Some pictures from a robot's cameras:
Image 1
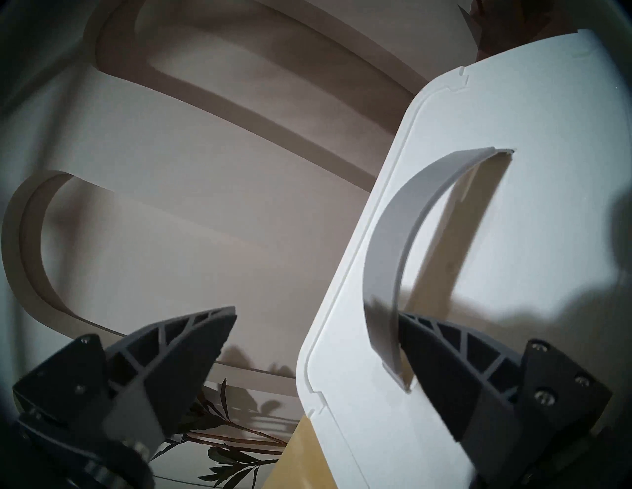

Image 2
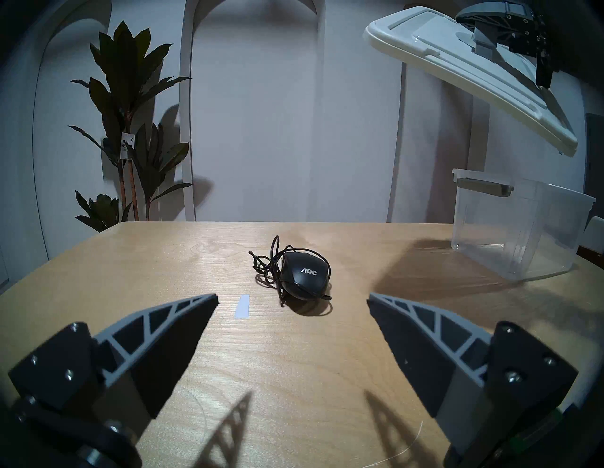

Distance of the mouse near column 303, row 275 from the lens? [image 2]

24.1 cm

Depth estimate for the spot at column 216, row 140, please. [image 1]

105.0 cm

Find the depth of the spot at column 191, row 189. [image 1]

105.7 cm

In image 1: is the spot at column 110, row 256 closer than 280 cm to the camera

yes

